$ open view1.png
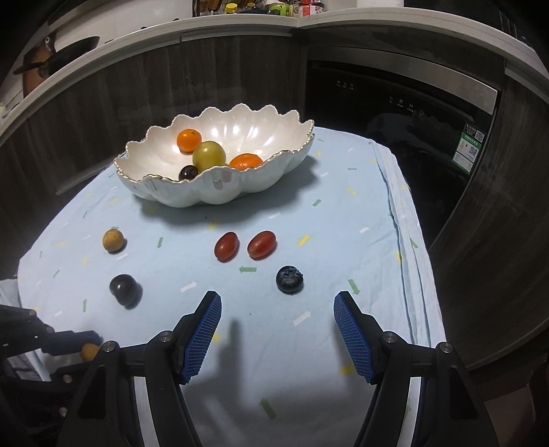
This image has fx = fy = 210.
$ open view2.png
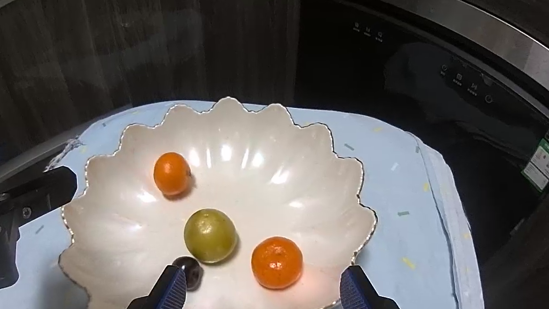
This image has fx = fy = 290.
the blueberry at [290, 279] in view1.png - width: 2.1 centimeters.
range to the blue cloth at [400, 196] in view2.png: 31.6 centimeters.
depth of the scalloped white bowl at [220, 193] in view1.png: 19.2 centimeters.
